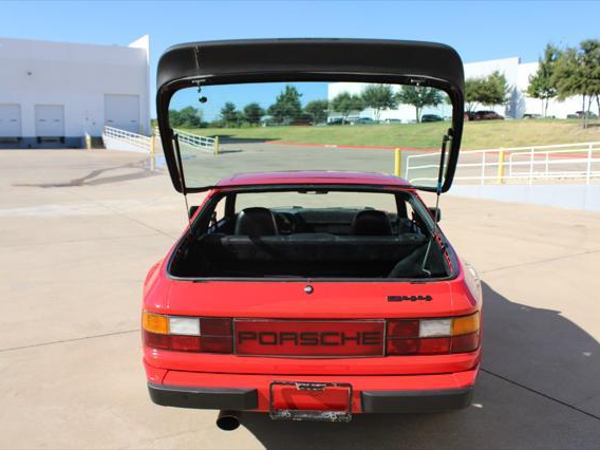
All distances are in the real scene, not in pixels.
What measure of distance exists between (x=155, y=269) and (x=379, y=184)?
1364mm

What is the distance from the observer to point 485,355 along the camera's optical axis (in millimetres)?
3798

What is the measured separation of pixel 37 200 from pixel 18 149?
101ft

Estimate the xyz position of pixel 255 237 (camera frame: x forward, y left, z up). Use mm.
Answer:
(3231, 264, -71)

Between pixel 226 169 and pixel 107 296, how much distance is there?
195 cm

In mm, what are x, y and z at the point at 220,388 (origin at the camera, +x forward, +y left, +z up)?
(2301, 335, -684)

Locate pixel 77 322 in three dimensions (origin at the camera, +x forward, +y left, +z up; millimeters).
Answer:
(4403, 1786, -785)

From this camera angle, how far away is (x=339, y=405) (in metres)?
2.30

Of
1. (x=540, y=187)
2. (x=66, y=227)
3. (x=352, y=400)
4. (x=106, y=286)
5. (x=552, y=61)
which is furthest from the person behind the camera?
(x=552, y=61)

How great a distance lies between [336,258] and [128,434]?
1.44 meters

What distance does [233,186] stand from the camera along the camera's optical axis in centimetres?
321

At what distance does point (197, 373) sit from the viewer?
2.35 metres

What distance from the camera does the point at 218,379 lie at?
2.33 m

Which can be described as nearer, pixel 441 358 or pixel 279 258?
pixel 441 358

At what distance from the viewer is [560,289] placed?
17.6 ft

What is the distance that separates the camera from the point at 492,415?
301 cm

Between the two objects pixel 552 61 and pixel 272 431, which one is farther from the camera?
pixel 552 61

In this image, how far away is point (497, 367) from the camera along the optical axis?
11.9ft

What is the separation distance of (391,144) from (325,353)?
6.68 feet

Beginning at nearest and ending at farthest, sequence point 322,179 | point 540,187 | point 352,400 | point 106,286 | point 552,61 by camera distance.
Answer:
1. point 352,400
2. point 322,179
3. point 106,286
4. point 540,187
5. point 552,61

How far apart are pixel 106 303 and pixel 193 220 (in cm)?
214

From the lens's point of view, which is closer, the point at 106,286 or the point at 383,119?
the point at 383,119

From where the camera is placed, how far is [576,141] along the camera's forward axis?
32.2 metres
